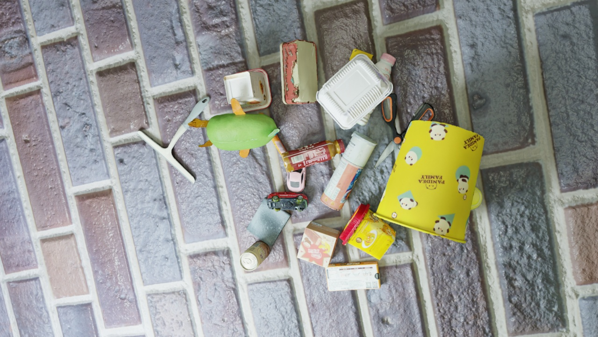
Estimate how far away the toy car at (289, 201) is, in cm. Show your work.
Edges: (266, 201), (308, 201)
Physical span ≈ 12.2 cm
Span in the image = 308 − 266 = 42 px
Focal length ≈ 430 px
Depth = focal length × physical span / span in the image = 430 × 12.2 / 42 = 124.9 cm
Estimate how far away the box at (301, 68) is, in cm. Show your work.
Edges: (297, 39), (300, 104)
Physical span ≈ 17.6 cm
Span in the image = √((300 − 297)² + (104 − 39)²) = 65 px
Depth = focal length × physical span / span in the image = 430 × 17.6 / 65 = 116.4 cm
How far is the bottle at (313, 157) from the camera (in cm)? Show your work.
Edges: (283, 163), (344, 145)
Physical span ≈ 17.8 cm
Span in the image = √((344 − 283)² + (163 − 145)²) = 64 px
Depth = focal length × physical span / span in the image = 430 × 17.8 / 64 = 119.6 cm
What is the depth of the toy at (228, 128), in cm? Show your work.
Edges: (199, 146), (262, 114)
Physical span ≈ 19.8 cm
Span in the image = √((262 − 199)² + (146 − 114)²) = 71 px
Depth = focal length × physical span / span in the image = 430 × 19.8 / 71 = 119.9 cm
